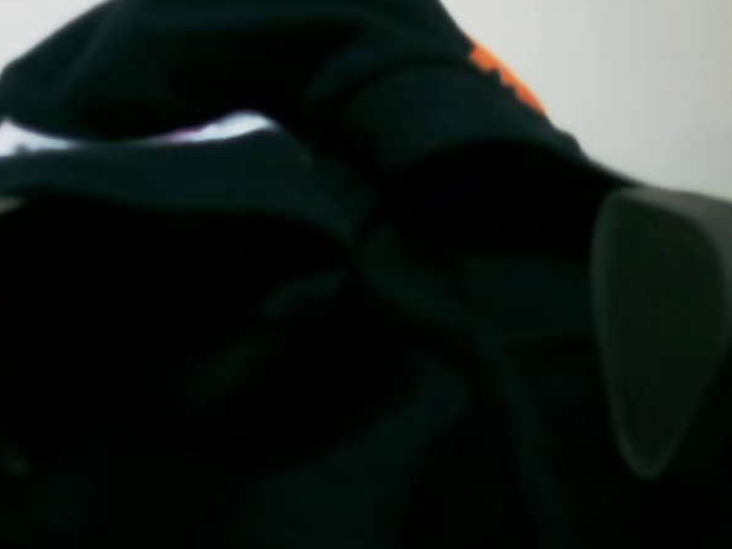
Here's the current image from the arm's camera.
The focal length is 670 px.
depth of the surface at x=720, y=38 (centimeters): 32.9
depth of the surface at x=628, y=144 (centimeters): 29.0
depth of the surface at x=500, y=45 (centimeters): 28.4
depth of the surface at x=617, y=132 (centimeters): 29.0
